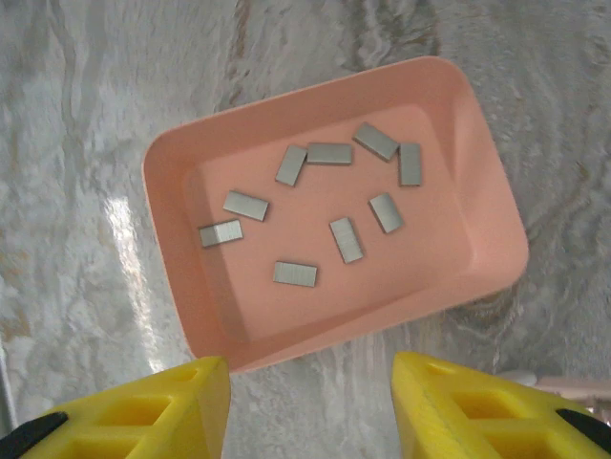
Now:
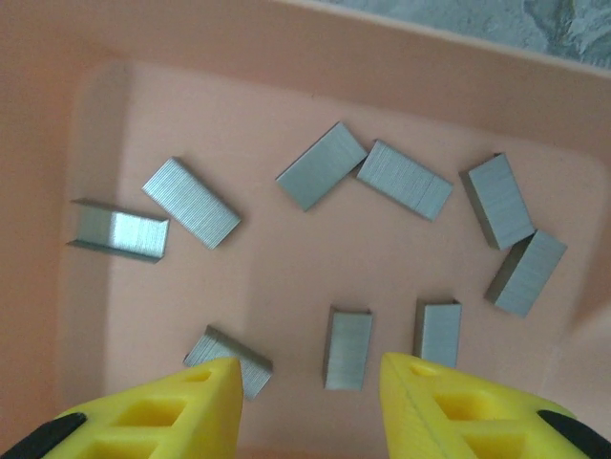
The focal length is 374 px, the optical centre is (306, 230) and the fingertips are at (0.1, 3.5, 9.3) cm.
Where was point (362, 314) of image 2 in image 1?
[342, 218]
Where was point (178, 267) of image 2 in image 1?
[250, 237]
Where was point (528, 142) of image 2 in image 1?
[374, 112]
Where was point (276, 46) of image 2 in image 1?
[250, 126]
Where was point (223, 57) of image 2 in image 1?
[233, 142]
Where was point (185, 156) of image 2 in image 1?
[234, 189]
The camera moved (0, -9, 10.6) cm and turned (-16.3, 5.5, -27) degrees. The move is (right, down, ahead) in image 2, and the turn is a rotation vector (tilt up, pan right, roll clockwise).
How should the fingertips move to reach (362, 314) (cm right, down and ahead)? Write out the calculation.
Same point in image 1: (342, 218)
Lens distortion: small
Corrected for the turn = (342, 218) rotated by (16.3, -5.5, 27) degrees = (335, 122)
Disparity in y = 122 - 314 = -192 px
Pixels from centre = 122 - 230 = -108 px
Depth = (focal length × move down - pixels from centre × move ahead) / disparity = (374 × (-9) - (-108) × 10.6) / (-192) = (-3366 - (-1144.8)) / (-192) = -2221.2 / (-192) = 11.6 cm
Right of the camera = (x - centre x) × depth / focal length = (362 - 306) × 11.6 / 374 = 1.7 cm
Down from the camera = (y - centre y) × depth / focal length = (314 - 230) × 11.6 / 374 = 2.6 cm
Offset = (right, down, depth) - fingertips = (1.7, 2.6, 11.6) - (0.1, 3.5, 9.3) = (1.6, -0.9, 2.3) cm
Between the fingers? no
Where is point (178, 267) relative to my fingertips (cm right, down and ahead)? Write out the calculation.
Same point in image 1: (250, 237)
Lens distortion: small
Corrected for the turn = (250, 237) rotated by (16.3, -5.5, 27) degrees = (239, 94)
Disparity in y = 94 - 267 = -173 px
Pixels from centre = 94 - 230 = -136 px
Depth = (focal length × move down - pixels from centre × move ahead) / disparity = (374 × (-9) - (-136) × 10.6) / (-173) = (-3366 - (-1441.6)) / (-173) = -1924.4 / (-173) = 11.1 cm
Right of the camera = (x - centre x) × depth / focal length = (178 - 306) × 11.1 / 374 = -3.8 cm
Down from the camera = (y - centre y) × depth / focal length = (267 - 230) × 11.1 / 374 = 1.1 cm
Offset = (right, down, depth) - fingertips = (-3.8, 1.1, 11.1) - (0.1, 3.5, 9.3) = (-3.9, -2.4, 1.8) cm
Between the fingers? no
